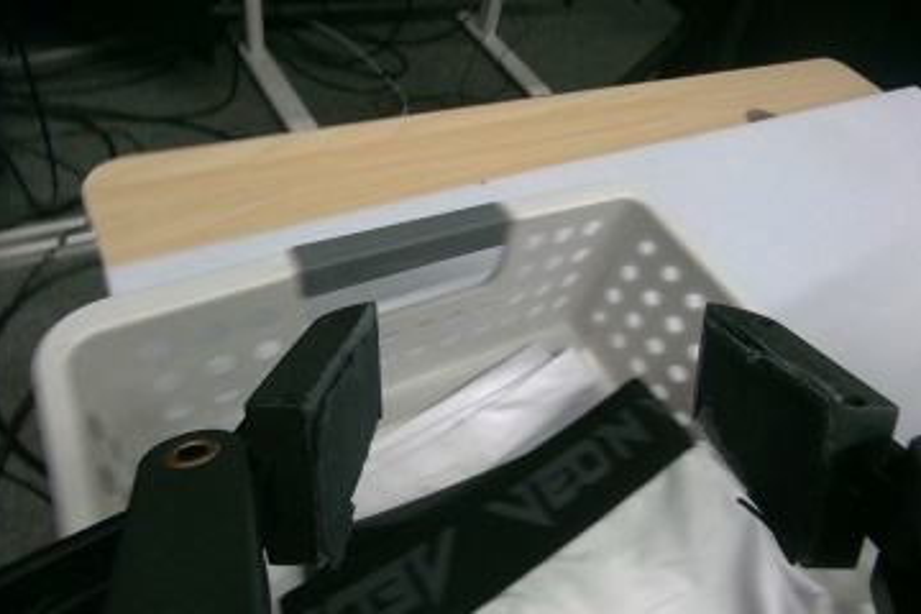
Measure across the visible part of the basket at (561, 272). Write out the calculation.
Physical span ≈ 21.4 cm
Opposite edges: (38, 416), (715, 281)
Apparent span = √((715 − 38)² + (416 − 281)²) = 690 px
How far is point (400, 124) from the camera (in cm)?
39.9
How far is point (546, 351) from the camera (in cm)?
26.4
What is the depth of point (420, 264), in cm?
19.6
